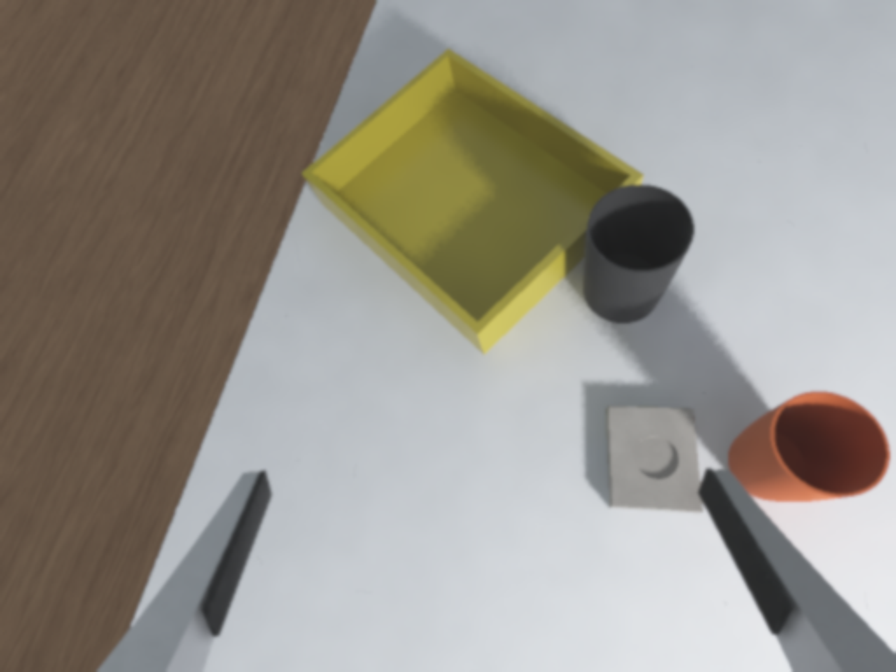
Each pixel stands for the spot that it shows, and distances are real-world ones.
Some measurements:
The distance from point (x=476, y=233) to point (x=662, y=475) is 9 inches.
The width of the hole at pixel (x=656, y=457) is 1 inch.
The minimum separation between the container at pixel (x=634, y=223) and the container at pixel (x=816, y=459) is 4 inches.
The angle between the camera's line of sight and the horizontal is 67 degrees.
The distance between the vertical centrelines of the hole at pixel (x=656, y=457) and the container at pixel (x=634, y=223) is 5 inches.
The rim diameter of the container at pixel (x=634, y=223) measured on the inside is 2 inches.
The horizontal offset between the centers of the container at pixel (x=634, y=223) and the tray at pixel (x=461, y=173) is 6 inches.
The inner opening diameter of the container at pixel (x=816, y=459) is 2 inches.
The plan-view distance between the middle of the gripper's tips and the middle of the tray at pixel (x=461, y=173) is 10 inches.
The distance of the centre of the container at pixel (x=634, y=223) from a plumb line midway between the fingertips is 7 inches.
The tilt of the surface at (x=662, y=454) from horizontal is 1 degree.
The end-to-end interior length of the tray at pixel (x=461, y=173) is 7 inches.
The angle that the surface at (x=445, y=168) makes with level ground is 0 degrees.
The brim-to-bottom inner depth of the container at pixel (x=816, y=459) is 3 inches.
